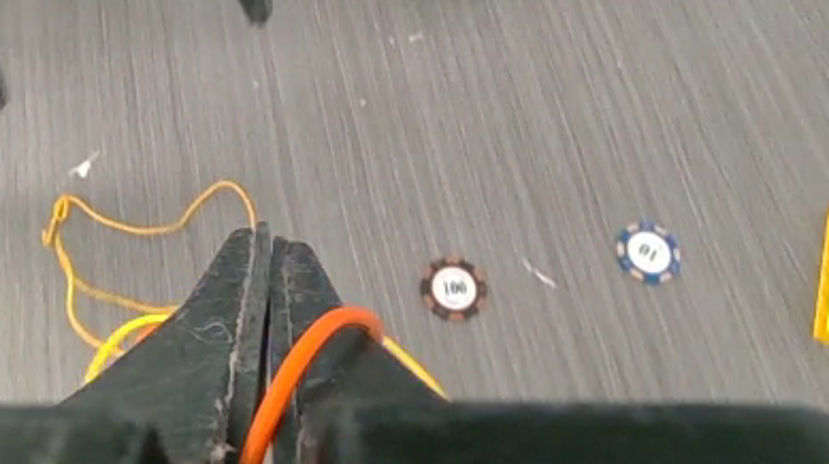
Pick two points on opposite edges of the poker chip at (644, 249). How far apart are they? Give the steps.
True span ≈ 4.1 cm
Endpoints: (624, 229), (672, 278)
Span in pixels = √((672 − 624)² + (278 − 229)²) = 69 px
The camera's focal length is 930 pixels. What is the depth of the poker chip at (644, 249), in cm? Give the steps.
Distance from the camera = focal length × true span / span in pixels = 930 × 4.1 / 69 = 55.3 cm
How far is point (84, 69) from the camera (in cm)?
62.4
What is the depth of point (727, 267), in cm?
58.1
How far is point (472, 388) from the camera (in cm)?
53.6
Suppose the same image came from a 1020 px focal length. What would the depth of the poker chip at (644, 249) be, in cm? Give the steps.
Distance from the camera = focal length × true span / span in pixels = 1020 × 4.1 / 69 = 60.6 cm
